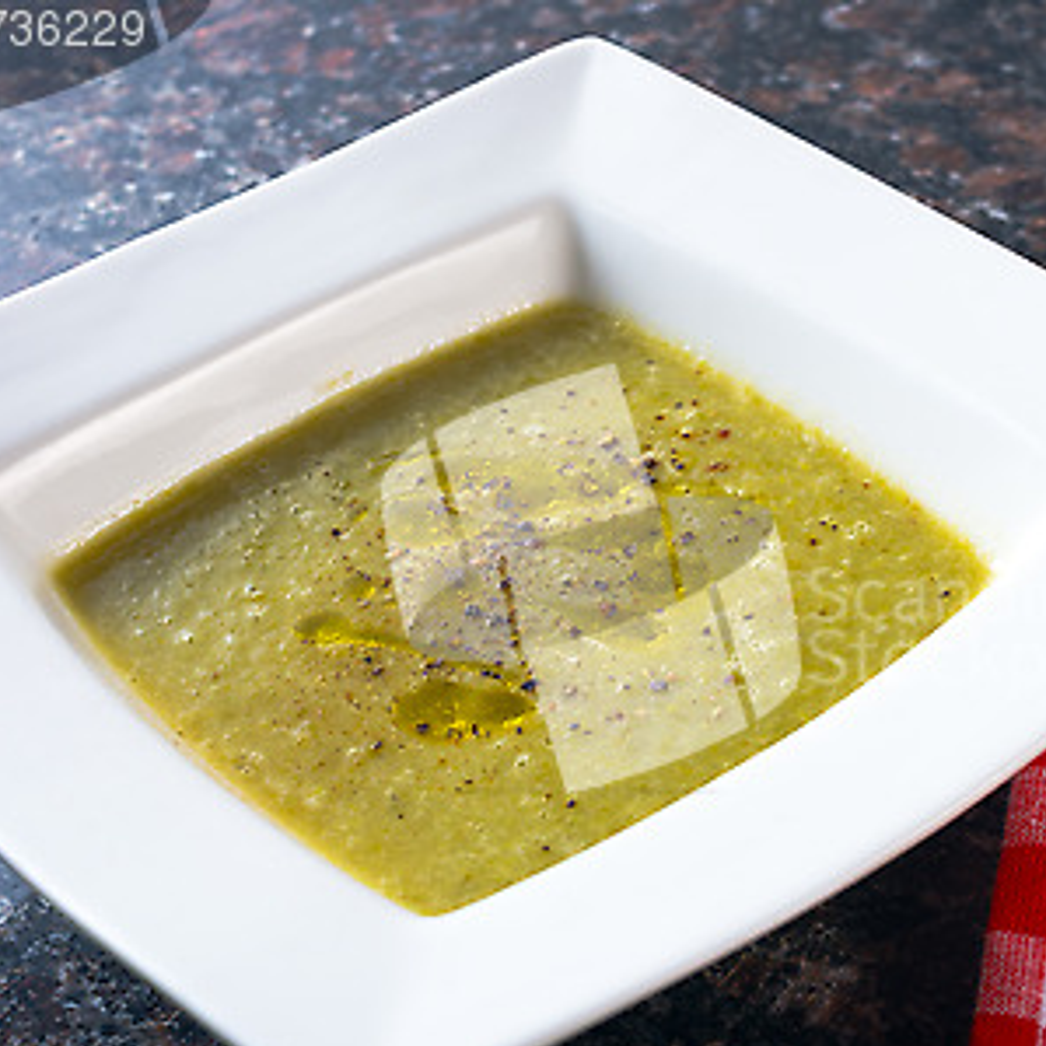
For this image, is the green soup less than 0.4 m away from the camera? No
the depth at pixel (362, 393)? In metres, please. 0.602 m
Estimate the distance between the camera and pixel (481, 844). In metres, please. 0.512 m
which of pixel (418, 516) and pixel (110, 830) does the camera see from farther away Pixel (418, 516)
